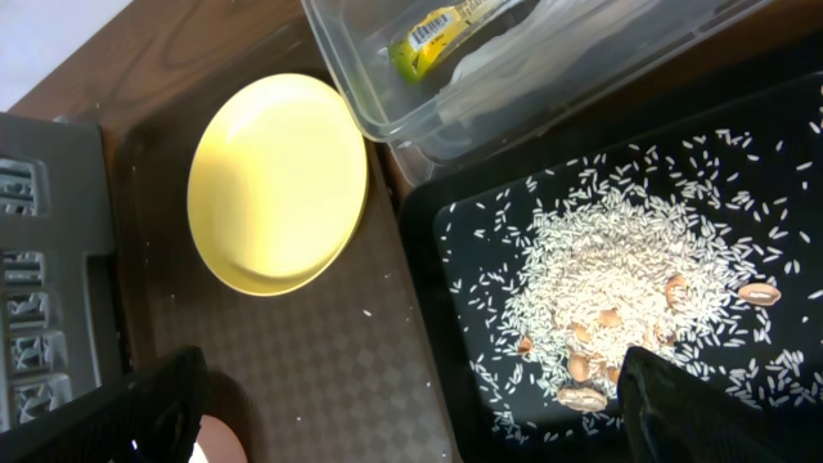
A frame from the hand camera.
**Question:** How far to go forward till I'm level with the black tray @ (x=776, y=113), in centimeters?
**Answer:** Close to 16 centimeters.

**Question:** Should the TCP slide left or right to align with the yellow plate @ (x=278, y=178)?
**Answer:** Confirmed: left.

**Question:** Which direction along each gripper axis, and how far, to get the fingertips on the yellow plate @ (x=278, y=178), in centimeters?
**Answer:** Shift 11 centimeters to the left, 4 centimeters down and 27 centimeters forward.

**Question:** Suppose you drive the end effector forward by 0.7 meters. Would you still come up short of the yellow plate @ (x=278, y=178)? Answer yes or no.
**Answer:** no

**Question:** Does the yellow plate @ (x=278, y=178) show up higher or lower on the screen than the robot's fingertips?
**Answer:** In the frame, the yellow plate @ (x=278, y=178) appears higher than the robot's fingertips.

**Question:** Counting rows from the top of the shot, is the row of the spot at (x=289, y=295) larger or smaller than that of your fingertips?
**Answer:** The row number is smaller for the spot at (x=289, y=295).

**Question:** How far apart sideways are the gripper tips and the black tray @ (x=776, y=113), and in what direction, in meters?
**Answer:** Something like 0.20 meters to the right.

